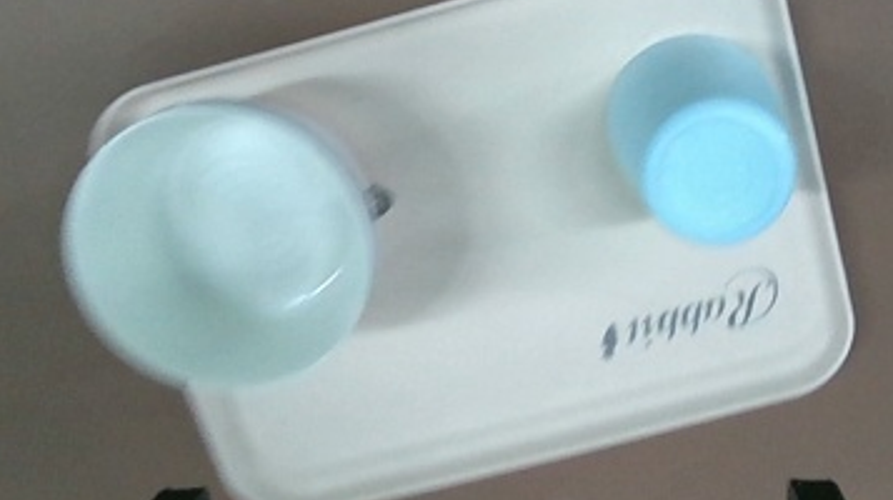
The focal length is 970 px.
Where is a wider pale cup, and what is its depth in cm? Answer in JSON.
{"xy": [221, 246], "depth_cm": 42.1}
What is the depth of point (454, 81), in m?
0.42
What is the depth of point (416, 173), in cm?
43.2
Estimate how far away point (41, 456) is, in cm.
46.7
